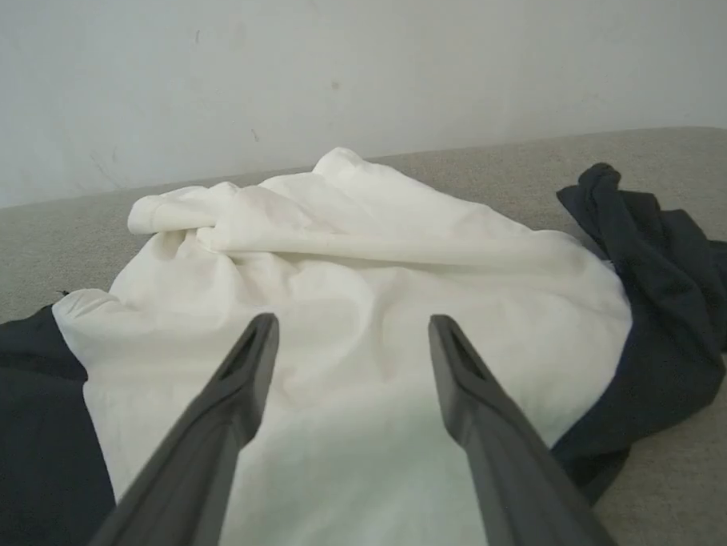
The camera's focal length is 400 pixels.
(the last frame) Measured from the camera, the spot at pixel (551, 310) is 206 mm away.
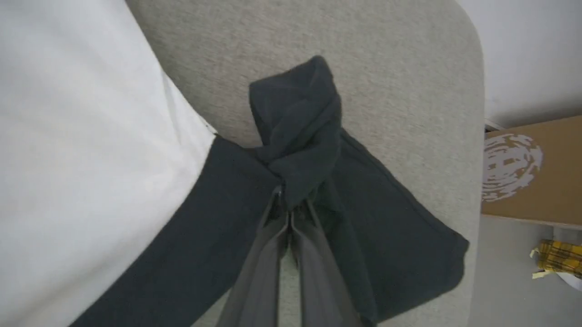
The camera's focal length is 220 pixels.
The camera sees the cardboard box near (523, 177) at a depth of 539 mm.
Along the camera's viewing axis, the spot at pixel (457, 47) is 263 mm out.
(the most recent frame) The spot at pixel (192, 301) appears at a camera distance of 128 mm.
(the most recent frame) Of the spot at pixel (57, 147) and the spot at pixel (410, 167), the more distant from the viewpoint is the spot at pixel (410, 167).
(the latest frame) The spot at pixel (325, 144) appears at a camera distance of 127 mm.
